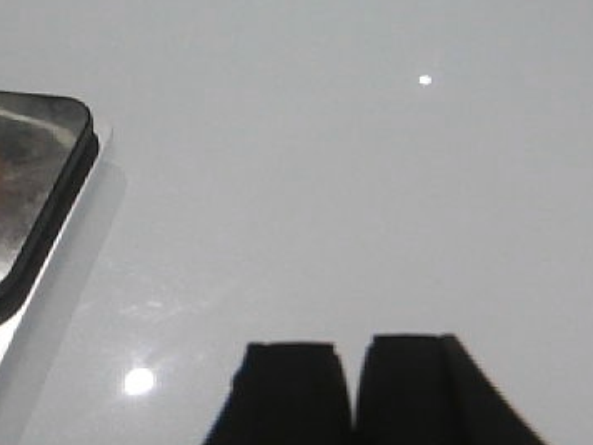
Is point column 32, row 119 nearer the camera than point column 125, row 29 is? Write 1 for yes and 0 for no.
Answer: 1
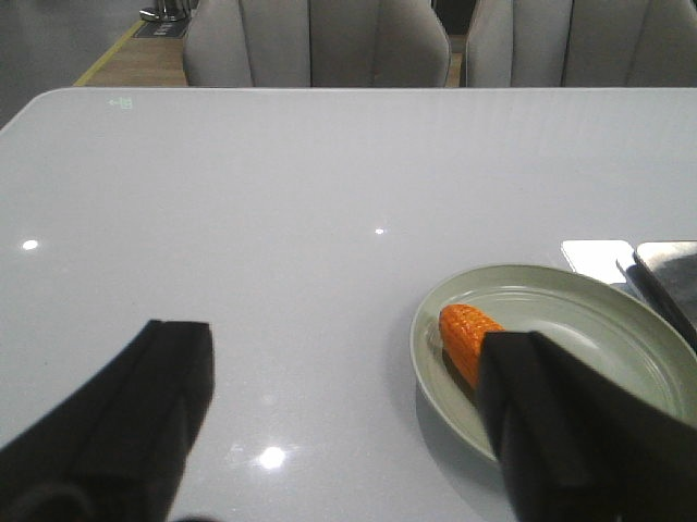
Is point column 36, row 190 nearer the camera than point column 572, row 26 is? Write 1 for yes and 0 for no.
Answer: 1
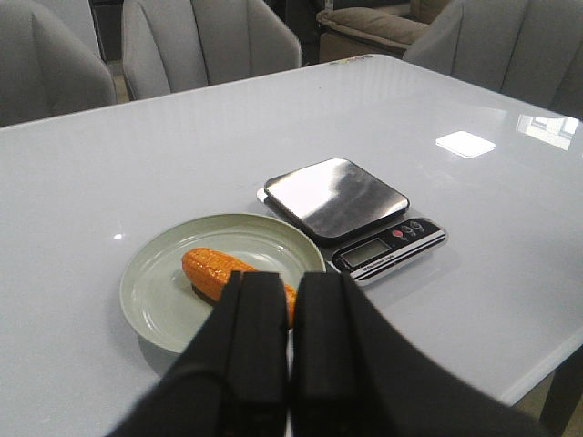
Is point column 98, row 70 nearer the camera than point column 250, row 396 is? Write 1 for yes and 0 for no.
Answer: 0
